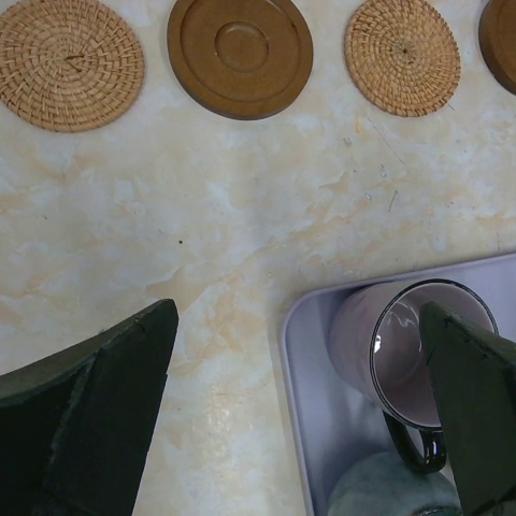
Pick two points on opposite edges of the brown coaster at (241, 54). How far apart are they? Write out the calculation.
Real span ≈ 10.6 cm
Edge pixels: (170, 59), (312, 59)
Span in pixels = 312 - 170 = 142 px
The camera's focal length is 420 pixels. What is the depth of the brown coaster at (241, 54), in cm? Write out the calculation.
Distance = focal length * real span / span in pixels = 420 * 10.6 / 142 = 31.4 cm
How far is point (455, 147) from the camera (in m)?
0.362
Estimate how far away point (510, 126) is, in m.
0.378
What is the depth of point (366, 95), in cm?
34.1
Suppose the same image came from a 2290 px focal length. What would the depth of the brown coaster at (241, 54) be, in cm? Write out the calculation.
Distance = focal length * real span / span in pixels = 2290 * 10.6 / 142 = 170.9 cm
